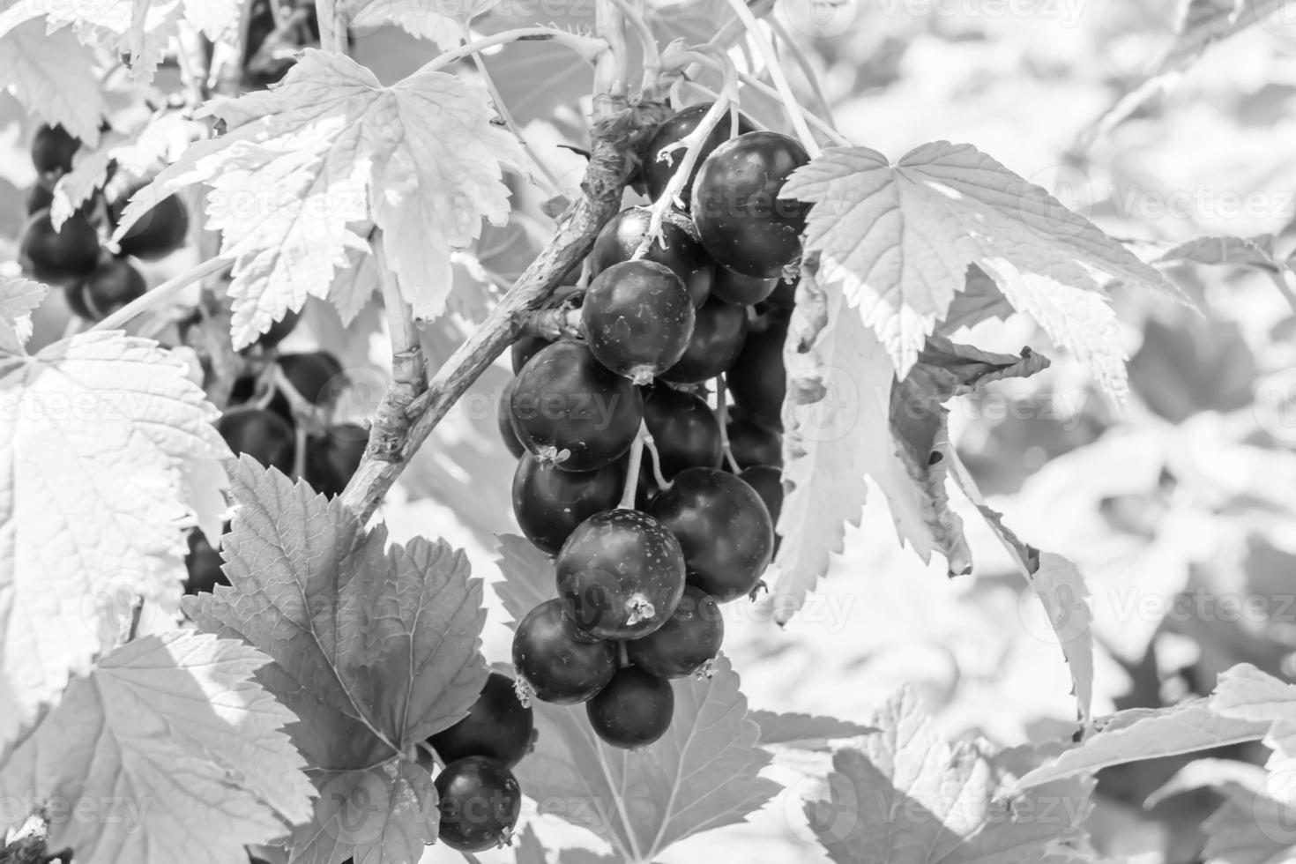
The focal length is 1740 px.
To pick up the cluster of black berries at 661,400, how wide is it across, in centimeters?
2.3 cm

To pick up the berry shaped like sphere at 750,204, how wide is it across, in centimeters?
1.1 cm

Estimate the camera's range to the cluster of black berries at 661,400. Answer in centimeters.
15.4 cm

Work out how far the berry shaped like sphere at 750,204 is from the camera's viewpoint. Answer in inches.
5.4 in

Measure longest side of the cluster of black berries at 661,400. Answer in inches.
2.0 in

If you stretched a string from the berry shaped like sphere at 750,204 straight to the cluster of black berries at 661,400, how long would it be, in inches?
1.0 in

